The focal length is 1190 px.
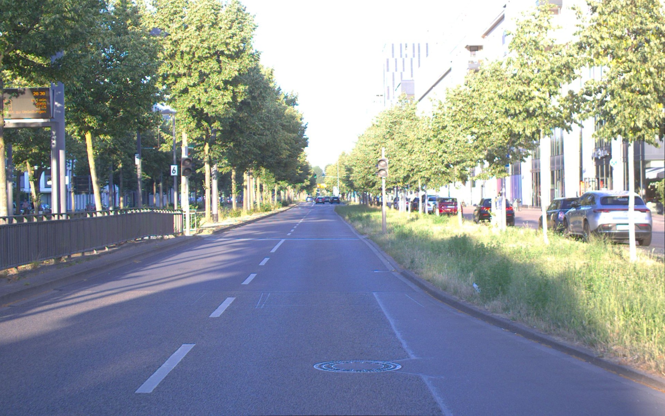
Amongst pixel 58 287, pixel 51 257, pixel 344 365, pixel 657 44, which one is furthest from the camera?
pixel 657 44

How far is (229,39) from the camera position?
48.5m

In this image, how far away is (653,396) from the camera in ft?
29.9

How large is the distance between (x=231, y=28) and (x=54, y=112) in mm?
27447

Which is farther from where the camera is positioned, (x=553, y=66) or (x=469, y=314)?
(x=553, y=66)

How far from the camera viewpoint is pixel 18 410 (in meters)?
8.43

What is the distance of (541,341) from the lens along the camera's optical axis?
12578 millimetres

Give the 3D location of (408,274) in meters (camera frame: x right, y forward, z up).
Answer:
(1.58, 24.13, -1.43)

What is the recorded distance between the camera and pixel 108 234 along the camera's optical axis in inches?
1083

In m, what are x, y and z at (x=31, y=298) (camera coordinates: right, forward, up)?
(-4.38, 17.43, -1.38)

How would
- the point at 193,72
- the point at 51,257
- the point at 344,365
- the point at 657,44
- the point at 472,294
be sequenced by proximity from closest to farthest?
1. the point at 344,365
2. the point at 472,294
3. the point at 51,257
4. the point at 657,44
5. the point at 193,72

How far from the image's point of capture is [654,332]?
11.6 meters

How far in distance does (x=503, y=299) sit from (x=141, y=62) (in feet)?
53.7

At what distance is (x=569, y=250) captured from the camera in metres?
28.4

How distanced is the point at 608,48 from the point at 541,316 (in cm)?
1033

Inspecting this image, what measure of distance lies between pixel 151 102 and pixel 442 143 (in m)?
22.9

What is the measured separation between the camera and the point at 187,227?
41810 mm

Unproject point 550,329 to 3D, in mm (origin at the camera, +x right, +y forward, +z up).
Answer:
(2362, 12738, -1339)

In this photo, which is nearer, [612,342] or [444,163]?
[612,342]

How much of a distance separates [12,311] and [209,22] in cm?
3439

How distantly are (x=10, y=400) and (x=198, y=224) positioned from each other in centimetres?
3866

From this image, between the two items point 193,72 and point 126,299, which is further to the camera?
point 193,72

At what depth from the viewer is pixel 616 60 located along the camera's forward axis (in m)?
22.8
